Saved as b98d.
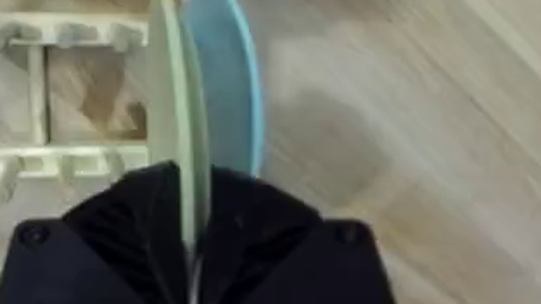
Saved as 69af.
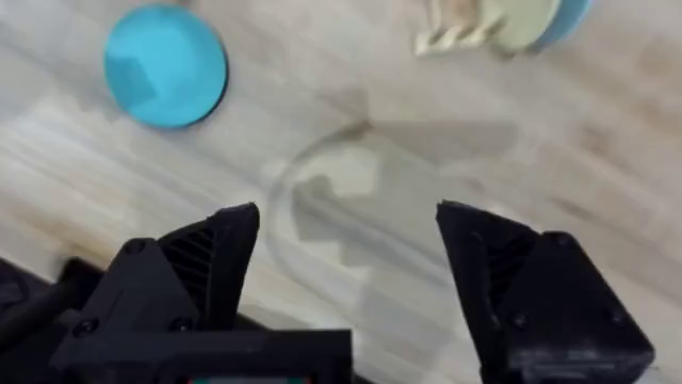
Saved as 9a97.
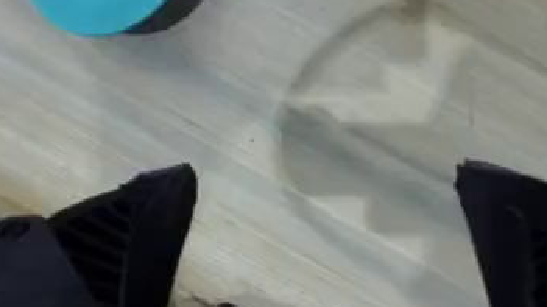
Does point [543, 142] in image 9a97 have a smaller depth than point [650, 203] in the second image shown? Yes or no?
Yes.

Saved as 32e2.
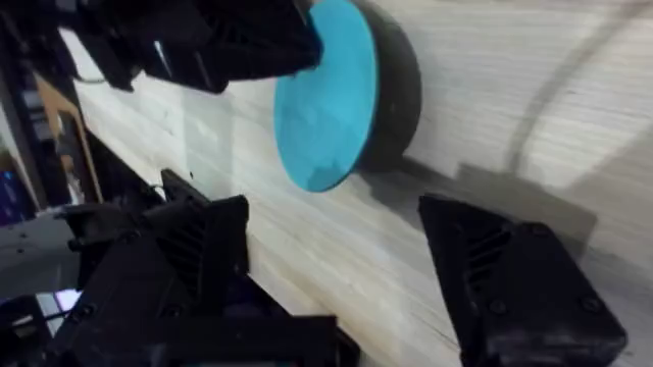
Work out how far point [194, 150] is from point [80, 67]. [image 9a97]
9.4 cm.

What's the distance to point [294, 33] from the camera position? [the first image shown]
35.0 cm.

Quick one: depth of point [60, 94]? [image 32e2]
122.4 cm.

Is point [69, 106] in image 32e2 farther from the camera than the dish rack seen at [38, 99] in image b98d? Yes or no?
Yes.

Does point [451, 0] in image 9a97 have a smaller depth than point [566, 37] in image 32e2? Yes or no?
No.

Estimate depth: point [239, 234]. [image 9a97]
40.1 cm.

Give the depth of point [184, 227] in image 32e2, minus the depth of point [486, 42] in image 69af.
-22.2 cm.

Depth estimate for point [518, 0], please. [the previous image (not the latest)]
32.0 cm.

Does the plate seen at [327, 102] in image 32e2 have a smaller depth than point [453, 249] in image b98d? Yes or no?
Yes.

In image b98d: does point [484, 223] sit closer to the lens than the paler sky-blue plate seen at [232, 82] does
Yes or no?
No.

